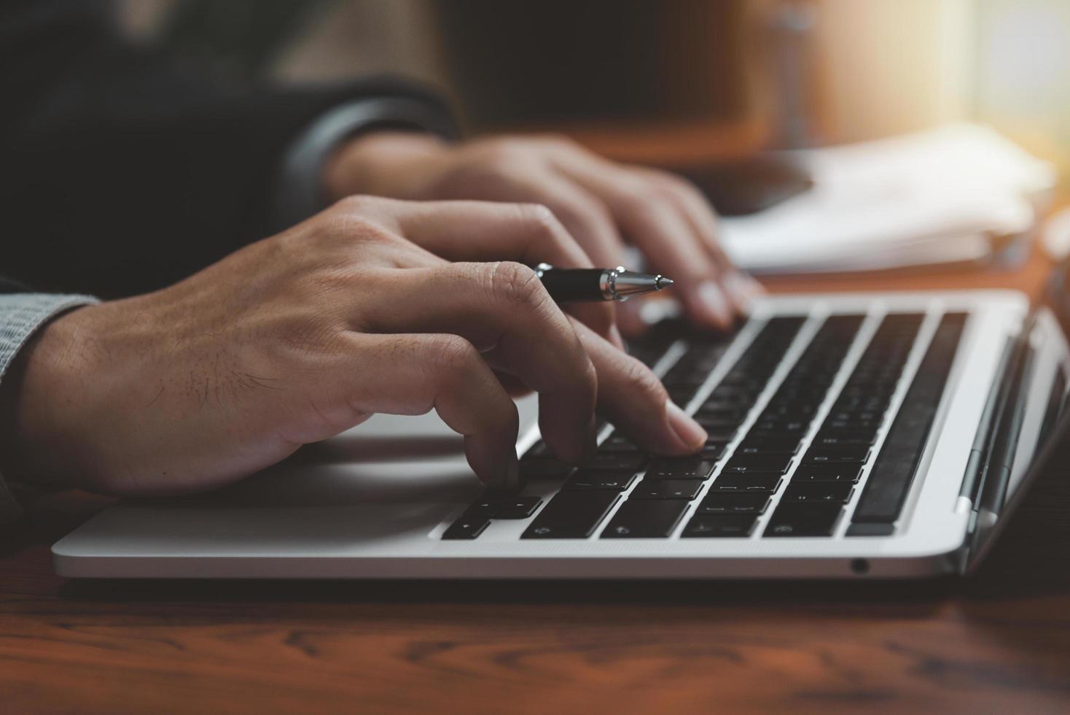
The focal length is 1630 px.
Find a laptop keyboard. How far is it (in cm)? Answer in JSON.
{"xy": [759, 451], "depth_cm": 47.2}
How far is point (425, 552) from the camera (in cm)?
43.4
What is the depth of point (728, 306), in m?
0.632
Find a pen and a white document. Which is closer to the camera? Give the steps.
Pen: pixel (597, 283), depth ≈ 49.1 cm
White document: pixel (894, 204), depth ≈ 73.7 cm
Compare the depths: 49.1 < 73.7
Closer to the camera: pen
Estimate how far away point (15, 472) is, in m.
0.500
